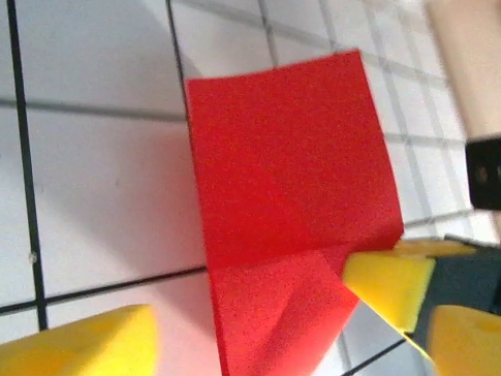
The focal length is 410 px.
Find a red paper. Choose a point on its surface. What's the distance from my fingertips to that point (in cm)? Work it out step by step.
Where the fingertips would meet: pixel (292, 325), depth ≈ 9.4 cm
Red paper: pixel (295, 184), depth ≈ 20.0 cm
Ahead = object depth − fingertip depth = 20.0 − 9.4 = 10.6 cm
Right of the fingertips ≈ 0.3 cm
Down from the fingertips ≈ -3.1 cm
Distance = √(ahead² + right² + down²) = √(10.6² + 0.3² + (-3.1)²) = 11.0 cm
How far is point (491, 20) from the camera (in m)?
0.672
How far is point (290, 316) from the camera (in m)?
0.185
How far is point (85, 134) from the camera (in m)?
0.226
